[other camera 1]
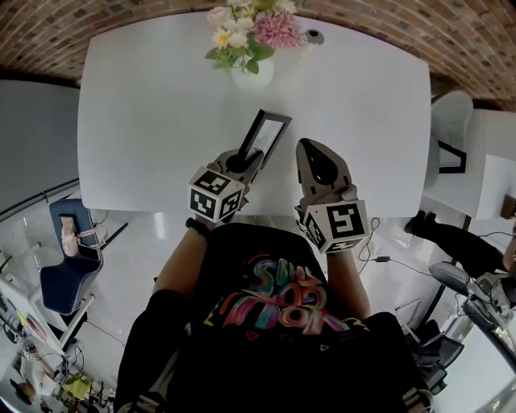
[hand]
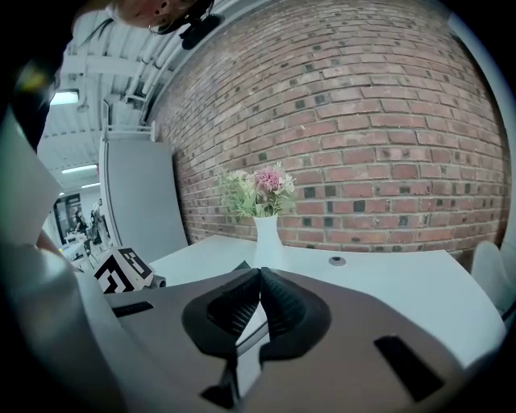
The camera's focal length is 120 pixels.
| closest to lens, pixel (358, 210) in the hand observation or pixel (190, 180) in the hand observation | pixel (358, 210) in the hand observation |
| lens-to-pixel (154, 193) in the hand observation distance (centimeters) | 79.6 |
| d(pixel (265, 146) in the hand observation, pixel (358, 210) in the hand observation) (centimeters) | 46.0 |
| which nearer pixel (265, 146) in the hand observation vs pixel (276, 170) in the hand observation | pixel (276, 170) in the hand observation |
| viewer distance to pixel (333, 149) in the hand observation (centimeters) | 38.1 |
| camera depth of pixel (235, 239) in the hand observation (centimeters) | 69.3 |
